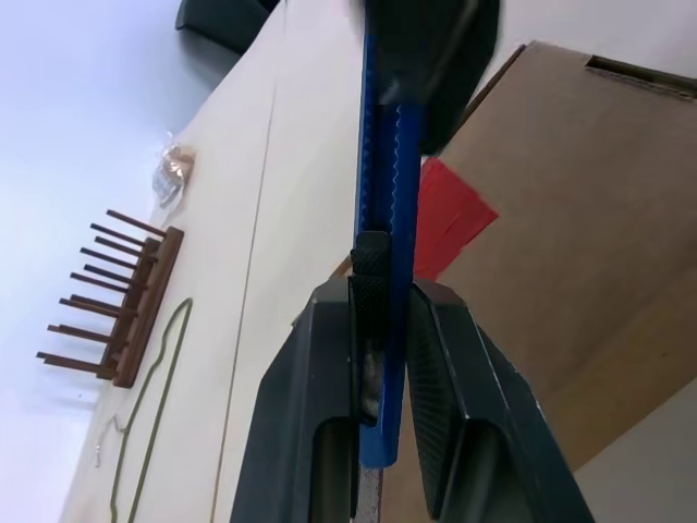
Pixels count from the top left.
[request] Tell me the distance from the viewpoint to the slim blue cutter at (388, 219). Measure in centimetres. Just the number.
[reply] 9.0
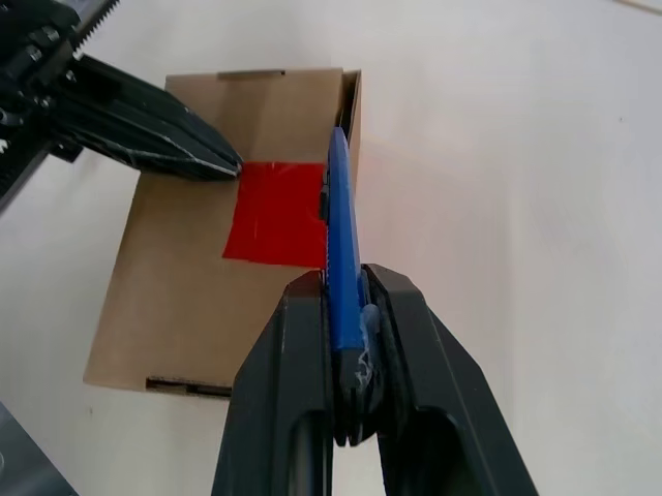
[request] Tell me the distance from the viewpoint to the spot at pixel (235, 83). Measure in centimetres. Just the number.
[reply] 17.2
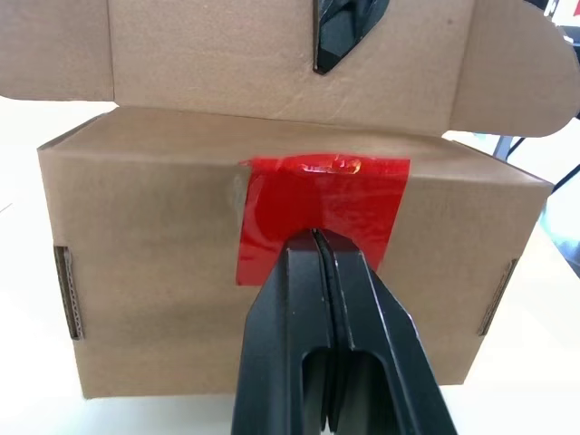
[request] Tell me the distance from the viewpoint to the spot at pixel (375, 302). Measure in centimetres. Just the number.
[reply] 6.4
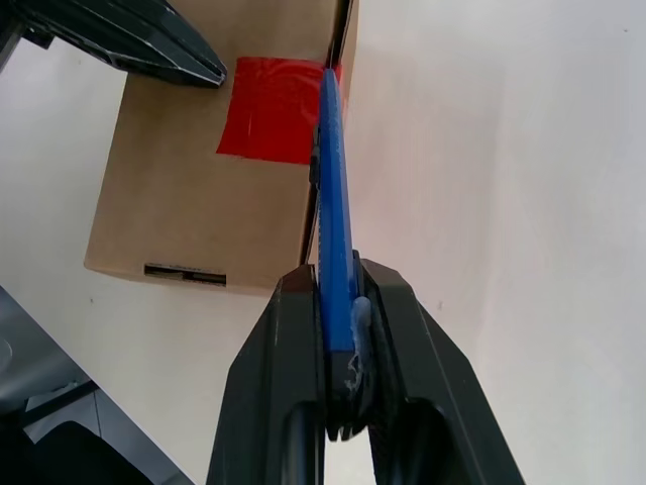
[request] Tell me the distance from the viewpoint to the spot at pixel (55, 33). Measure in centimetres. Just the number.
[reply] 12.7
